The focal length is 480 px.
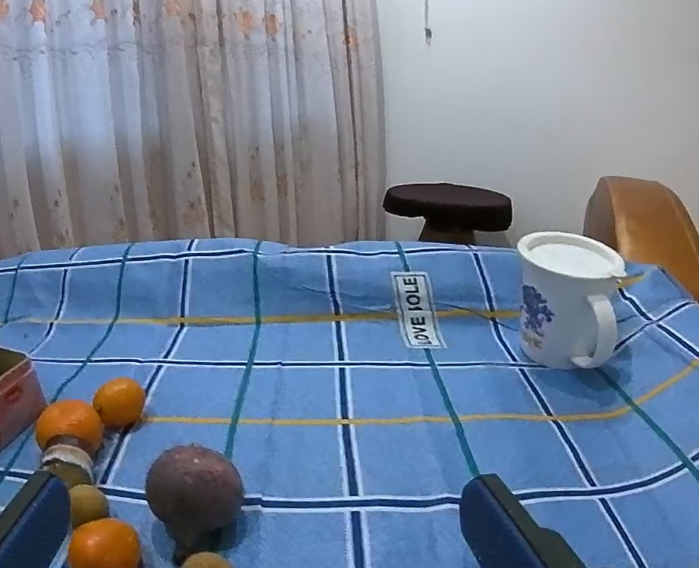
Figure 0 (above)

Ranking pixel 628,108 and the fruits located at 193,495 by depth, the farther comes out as pixel 628,108.
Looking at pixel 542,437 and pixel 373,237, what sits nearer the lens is pixel 542,437.
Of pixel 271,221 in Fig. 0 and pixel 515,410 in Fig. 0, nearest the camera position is pixel 515,410 in Fig. 0.
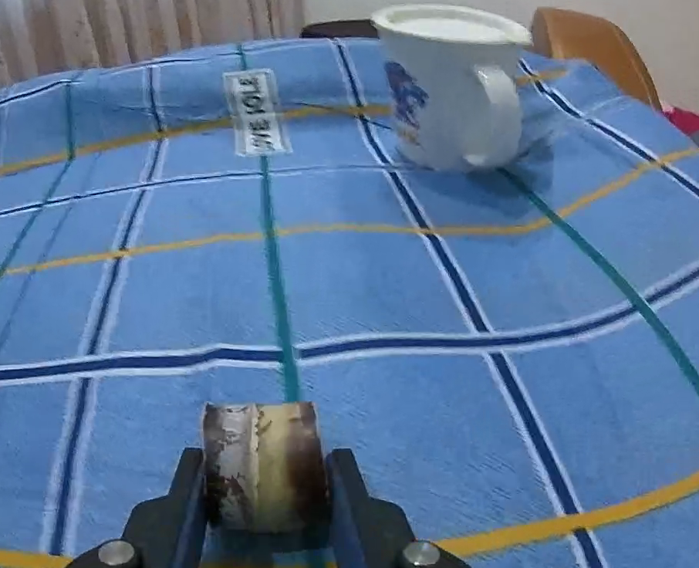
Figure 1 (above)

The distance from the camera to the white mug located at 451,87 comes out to 25.4 cm.
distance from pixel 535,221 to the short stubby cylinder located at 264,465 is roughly 20.4 cm
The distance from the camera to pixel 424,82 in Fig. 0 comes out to 241.8 cm.
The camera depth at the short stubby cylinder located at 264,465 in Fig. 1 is 10.0 cm.
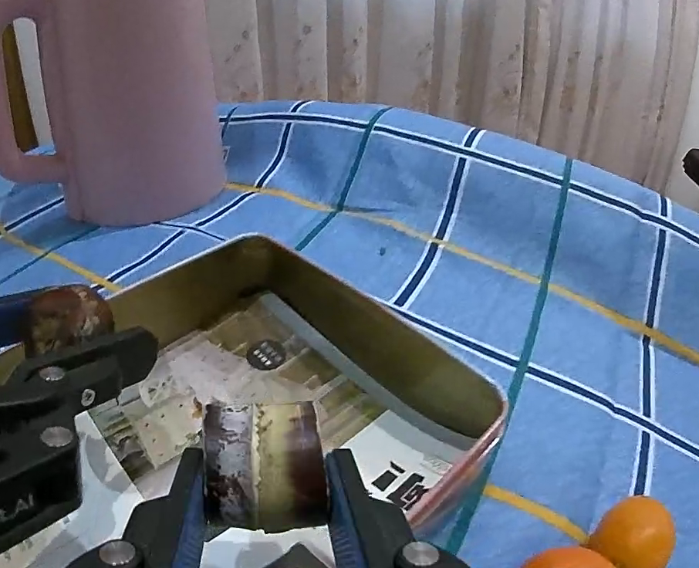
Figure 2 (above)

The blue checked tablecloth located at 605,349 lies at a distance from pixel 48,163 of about 39.4 cm.
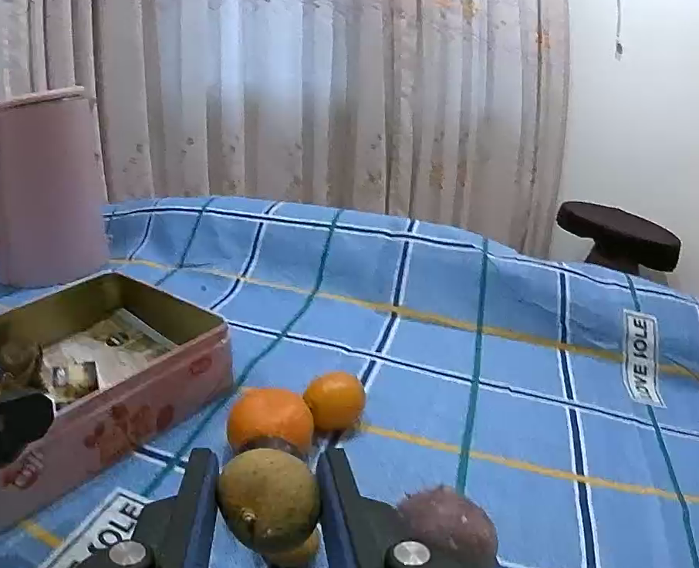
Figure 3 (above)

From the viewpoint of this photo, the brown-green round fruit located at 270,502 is 9.6 cm away.
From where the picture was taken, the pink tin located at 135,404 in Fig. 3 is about 23.1 cm away.
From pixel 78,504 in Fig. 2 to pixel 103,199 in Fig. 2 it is 29.0 cm.
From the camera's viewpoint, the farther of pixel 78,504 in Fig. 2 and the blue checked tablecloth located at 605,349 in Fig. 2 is the blue checked tablecloth located at 605,349 in Fig. 2.
